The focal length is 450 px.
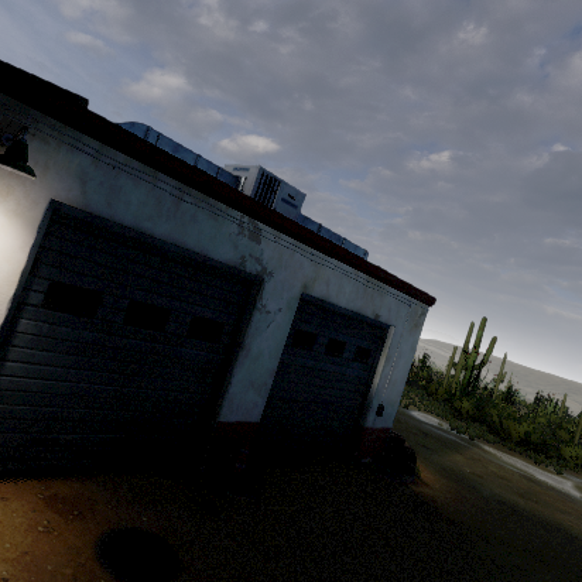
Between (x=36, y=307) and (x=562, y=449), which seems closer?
(x=36, y=307)

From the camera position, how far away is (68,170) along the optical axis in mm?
4662

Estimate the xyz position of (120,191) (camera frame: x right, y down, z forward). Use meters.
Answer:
(-2.06, -1.21, 5.17)

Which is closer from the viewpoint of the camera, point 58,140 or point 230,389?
point 58,140

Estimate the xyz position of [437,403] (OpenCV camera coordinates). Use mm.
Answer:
(10594, 8092, 35805)

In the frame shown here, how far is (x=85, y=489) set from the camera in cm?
564

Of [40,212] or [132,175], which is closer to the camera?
[40,212]

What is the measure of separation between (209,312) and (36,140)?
347 cm

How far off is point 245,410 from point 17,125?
547 centimetres

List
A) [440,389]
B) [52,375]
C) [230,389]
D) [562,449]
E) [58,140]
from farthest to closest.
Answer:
[440,389] → [562,449] → [230,389] → [52,375] → [58,140]

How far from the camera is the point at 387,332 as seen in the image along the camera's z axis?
11.0 meters

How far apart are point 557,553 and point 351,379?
5754 mm

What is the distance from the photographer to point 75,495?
545 centimetres

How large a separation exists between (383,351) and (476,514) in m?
4.12

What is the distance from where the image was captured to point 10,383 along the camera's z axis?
4.97 m

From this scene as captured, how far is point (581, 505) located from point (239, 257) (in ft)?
57.0

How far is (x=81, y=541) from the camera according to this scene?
15.6ft

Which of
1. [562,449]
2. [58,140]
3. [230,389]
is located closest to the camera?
[58,140]

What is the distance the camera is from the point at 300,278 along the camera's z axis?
8011 mm

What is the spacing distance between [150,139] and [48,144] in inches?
90.1

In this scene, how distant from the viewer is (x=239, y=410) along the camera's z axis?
7.66 metres

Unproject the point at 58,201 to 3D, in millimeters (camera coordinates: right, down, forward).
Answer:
(-2602, -1004, 4738)

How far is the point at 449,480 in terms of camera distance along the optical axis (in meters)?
13.7
